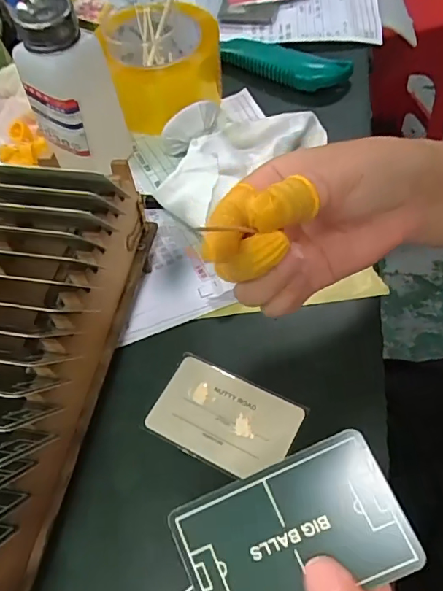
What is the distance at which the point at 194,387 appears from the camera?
12.07 inches

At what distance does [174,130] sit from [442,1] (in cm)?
88.2

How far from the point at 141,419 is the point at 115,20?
33.9cm

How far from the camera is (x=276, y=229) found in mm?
210

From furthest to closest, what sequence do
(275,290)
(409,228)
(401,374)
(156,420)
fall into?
(401,374), (156,420), (409,228), (275,290)

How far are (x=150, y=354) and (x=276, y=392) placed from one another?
0.284ft

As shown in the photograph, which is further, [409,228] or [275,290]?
[409,228]

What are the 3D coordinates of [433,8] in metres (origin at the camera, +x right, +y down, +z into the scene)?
(0.412, -0.558, 0.996)

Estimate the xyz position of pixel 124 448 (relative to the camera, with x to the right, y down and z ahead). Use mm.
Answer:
(-58, 92, 288)

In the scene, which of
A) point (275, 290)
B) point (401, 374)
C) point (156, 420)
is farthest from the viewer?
point (401, 374)

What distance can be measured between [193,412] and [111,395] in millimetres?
55

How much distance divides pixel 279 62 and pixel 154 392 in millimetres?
330

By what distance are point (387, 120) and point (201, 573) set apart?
1.364 meters

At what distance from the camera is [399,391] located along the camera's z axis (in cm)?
47.8

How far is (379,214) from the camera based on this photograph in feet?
0.846

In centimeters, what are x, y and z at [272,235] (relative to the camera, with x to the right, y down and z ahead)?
(2.2, -2.5, 21.0)

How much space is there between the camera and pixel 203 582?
0.605 ft

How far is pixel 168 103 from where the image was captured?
0.425 m

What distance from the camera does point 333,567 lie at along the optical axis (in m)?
0.172

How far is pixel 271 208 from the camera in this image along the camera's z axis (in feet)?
0.668

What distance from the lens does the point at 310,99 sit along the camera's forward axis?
0.453 meters

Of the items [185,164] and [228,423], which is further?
[185,164]

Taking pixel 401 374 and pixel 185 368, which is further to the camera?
pixel 401 374
